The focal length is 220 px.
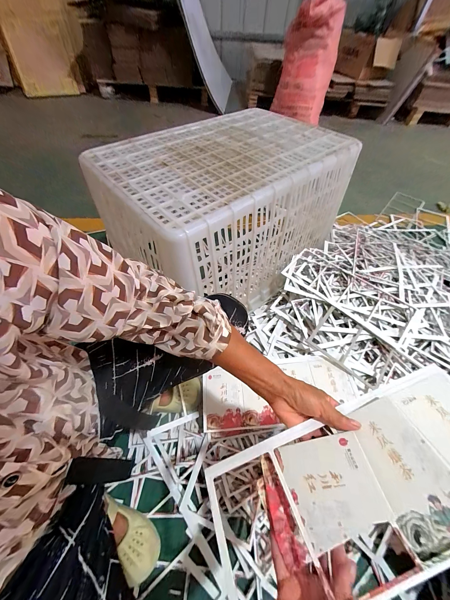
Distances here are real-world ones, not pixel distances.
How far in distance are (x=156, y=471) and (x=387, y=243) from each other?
1.127 meters

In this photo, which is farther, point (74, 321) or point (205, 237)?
point (205, 237)

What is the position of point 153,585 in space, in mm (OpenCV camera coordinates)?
(-139, 560, 423)

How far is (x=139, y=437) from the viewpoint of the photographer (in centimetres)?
54.3

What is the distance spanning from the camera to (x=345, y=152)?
60.8cm

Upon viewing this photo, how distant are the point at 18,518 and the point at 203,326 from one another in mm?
253

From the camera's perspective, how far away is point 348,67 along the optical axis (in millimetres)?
1836

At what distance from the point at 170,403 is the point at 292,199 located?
0.611 m

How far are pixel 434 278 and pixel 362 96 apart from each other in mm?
2150

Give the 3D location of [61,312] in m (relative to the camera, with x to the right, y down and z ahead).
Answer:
(-0.154, 0.012, 0.202)

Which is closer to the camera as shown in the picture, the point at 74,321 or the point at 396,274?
the point at 74,321

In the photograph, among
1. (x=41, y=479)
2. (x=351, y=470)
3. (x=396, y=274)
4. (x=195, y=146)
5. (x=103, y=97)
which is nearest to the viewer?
(x=41, y=479)

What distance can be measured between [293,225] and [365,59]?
2330 mm

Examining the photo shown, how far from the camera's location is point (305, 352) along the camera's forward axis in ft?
2.061

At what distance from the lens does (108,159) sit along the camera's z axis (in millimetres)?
545

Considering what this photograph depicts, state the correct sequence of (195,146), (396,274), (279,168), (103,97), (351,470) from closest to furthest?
(351,470) → (279,168) → (195,146) → (396,274) → (103,97)

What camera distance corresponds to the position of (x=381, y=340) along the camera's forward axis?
0.622 meters

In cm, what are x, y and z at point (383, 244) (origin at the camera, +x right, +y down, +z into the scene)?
(64.3, -22.5, 87.6)

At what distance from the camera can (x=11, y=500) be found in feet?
0.604

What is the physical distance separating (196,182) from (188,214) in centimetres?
12.8

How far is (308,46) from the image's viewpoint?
128.4 cm

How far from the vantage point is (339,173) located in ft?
2.107

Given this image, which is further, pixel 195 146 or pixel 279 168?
pixel 195 146
